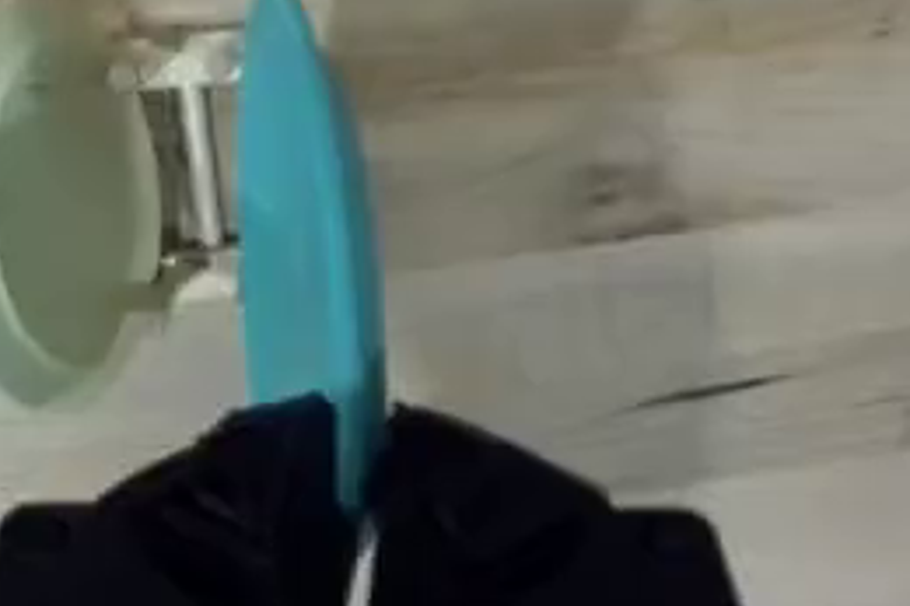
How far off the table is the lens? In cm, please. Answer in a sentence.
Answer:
The lens's height over the table is 41.6 centimetres.
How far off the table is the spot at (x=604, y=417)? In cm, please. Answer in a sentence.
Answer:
Measured up from the table, the spot at (x=604, y=417) is at 0.0 centimetres.
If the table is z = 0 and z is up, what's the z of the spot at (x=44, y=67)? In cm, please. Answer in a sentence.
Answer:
The spot at (x=44, y=67) is 7.5 centimetres above the table.
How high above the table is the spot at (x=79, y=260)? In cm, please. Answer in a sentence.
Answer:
The spot at (x=79, y=260) is 7.3 centimetres above the table.
